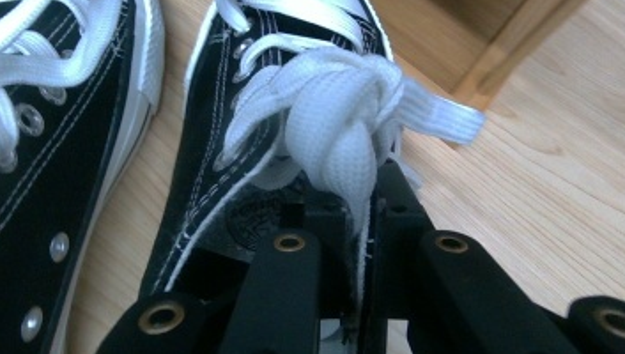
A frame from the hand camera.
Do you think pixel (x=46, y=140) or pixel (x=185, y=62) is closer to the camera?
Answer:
pixel (x=46, y=140)
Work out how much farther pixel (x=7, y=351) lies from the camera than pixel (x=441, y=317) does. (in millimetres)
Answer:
40
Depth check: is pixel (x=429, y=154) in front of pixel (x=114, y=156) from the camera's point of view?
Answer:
No
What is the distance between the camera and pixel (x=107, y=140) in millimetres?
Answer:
141
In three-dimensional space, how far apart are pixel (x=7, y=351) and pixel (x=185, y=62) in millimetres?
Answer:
143
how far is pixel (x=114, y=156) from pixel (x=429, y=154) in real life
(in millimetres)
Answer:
151
